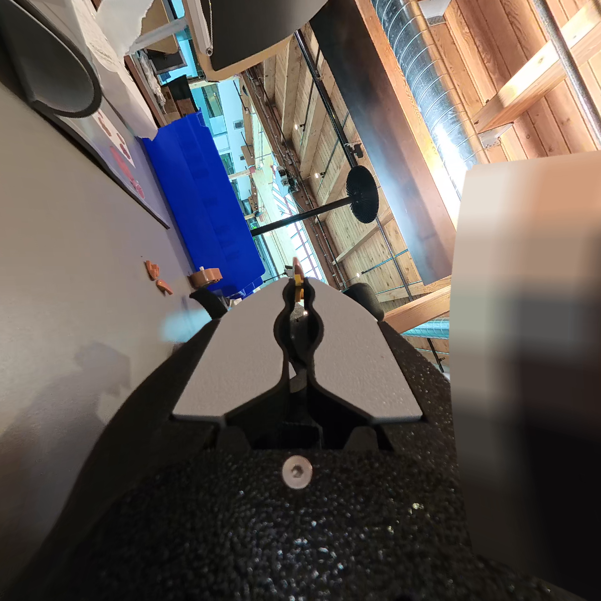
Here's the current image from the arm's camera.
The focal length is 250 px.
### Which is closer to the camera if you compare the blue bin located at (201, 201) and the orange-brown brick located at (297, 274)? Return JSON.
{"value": "orange-brown brick"}

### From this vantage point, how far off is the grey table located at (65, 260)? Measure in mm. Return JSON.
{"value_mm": 113}

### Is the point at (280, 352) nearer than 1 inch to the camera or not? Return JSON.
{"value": false}

